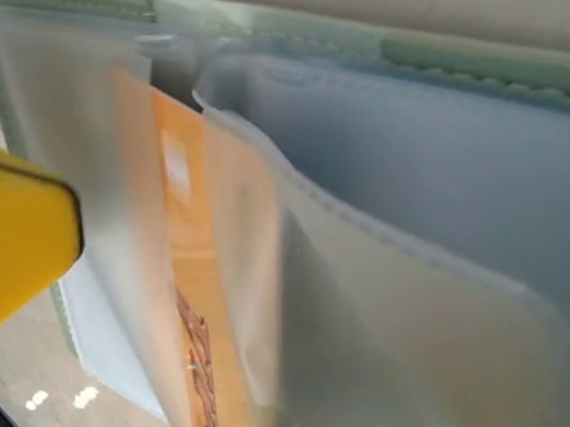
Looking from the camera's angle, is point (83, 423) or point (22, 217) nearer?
point (22, 217)

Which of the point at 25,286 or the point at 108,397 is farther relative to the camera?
the point at 108,397

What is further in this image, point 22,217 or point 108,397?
point 108,397

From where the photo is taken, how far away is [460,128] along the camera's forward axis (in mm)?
72

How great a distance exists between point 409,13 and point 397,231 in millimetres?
28

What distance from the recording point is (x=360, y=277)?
0.091 meters

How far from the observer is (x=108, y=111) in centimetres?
11.6

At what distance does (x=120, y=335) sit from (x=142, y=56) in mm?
82

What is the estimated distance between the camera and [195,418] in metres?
0.131

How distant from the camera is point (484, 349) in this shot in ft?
0.269

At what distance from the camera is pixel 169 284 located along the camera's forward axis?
0.408ft

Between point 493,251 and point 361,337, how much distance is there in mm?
28

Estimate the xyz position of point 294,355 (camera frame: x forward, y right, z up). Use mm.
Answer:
(105, 2, -25)

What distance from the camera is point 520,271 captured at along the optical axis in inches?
2.95

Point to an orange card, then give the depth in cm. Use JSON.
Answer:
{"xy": [186, 284], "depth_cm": 11.5}

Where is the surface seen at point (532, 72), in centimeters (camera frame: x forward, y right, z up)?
(6.5, 2.6, 1.4)

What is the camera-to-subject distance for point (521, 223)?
72 millimetres
